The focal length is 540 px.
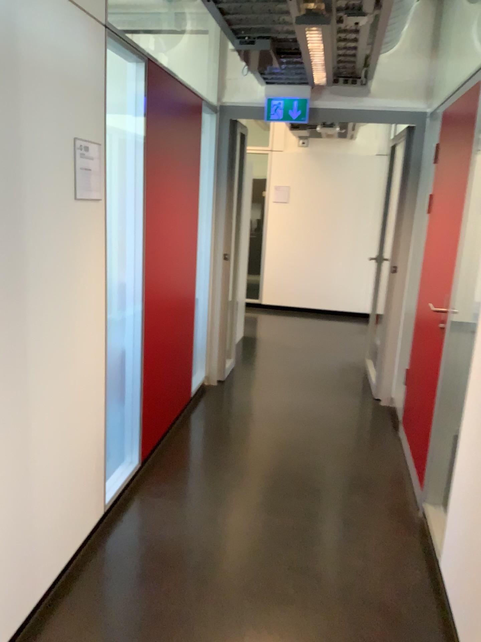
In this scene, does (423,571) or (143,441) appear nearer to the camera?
(423,571)

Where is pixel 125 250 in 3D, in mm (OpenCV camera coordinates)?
(-555, -307, 2607)

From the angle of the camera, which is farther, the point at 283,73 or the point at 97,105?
the point at 283,73

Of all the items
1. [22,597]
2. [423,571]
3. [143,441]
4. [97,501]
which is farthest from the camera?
[143,441]

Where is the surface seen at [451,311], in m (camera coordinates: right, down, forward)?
(1.02, -0.01, 2.58)

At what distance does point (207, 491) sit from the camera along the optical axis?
9.27ft

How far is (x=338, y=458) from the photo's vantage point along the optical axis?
10.7 ft

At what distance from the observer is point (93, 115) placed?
2027 mm

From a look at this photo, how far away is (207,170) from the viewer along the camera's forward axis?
3941mm

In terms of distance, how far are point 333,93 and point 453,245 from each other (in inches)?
72.3

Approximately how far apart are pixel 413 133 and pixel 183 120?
175 cm

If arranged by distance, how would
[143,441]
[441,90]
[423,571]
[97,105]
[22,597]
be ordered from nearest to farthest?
[22,597], [97,105], [423,571], [143,441], [441,90]

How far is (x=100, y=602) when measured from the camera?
6.65 ft

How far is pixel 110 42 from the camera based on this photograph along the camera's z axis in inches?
91.9

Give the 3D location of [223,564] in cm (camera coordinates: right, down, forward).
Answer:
(-7, 106, 228)

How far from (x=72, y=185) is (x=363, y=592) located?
1929mm

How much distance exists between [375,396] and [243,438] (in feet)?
4.34

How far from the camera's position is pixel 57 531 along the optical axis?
2053 mm

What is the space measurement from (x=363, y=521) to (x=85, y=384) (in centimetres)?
151

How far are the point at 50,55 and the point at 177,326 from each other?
2005 mm

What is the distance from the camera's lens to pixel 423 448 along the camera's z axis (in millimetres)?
2943

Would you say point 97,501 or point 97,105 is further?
point 97,501

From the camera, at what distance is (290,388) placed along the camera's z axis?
4.40 meters
